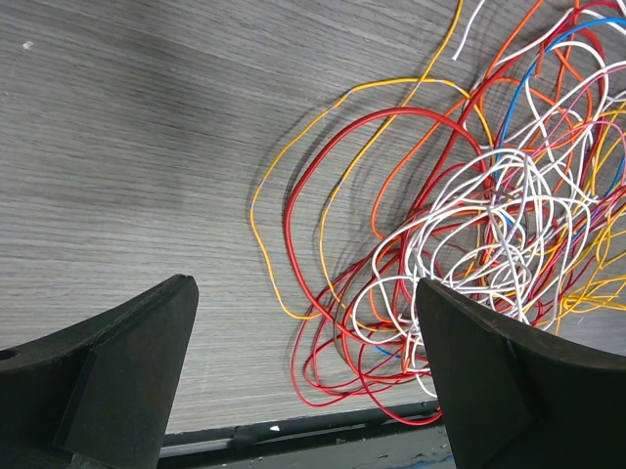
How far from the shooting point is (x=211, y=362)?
23.4 centimetres

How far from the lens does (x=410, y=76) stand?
19.0 centimetres

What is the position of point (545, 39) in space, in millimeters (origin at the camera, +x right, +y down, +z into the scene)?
(122, -104, 200)

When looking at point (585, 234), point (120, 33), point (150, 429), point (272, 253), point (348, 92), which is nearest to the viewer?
point (150, 429)

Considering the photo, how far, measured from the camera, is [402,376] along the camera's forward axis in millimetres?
298

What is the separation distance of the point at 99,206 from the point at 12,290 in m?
0.06

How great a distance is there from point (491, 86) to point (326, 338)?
0.18m

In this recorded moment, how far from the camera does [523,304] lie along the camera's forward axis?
31.3 centimetres

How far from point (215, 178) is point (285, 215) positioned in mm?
41

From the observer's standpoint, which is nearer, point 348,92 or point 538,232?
point 348,92

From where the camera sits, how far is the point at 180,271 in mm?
195

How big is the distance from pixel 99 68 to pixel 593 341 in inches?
20.91

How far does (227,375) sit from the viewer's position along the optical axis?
0.24m

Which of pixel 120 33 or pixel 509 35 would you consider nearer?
pixel 120 33

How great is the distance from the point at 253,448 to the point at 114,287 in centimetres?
19.4

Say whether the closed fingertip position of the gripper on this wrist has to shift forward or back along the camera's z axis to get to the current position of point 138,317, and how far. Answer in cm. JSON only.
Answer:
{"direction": "back", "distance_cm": 5.3}

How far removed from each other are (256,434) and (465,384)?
253 millimetres

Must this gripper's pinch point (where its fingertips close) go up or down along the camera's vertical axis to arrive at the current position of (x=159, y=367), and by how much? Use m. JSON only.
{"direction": "down", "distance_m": 0.019}

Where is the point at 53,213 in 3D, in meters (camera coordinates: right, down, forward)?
(-0.109, -0.010, 0.160)

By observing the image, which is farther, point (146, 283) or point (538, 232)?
point (538, 232)

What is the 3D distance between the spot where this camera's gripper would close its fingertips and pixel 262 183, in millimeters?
60

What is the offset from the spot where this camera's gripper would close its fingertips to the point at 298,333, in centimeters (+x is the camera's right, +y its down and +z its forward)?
(-0.6, 4.5, 10.0)

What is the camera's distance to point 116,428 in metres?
0.09

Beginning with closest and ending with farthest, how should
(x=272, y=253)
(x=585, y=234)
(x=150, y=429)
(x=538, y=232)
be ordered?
(x=150, y=429)
(x=272, y=253)
(x=538, y=232)
(x=585, y=234)

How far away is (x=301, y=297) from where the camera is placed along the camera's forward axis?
23.4cm

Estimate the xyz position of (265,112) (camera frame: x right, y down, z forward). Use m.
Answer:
(-0.022, -0.056, 0.172)

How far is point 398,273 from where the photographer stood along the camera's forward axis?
0.24m
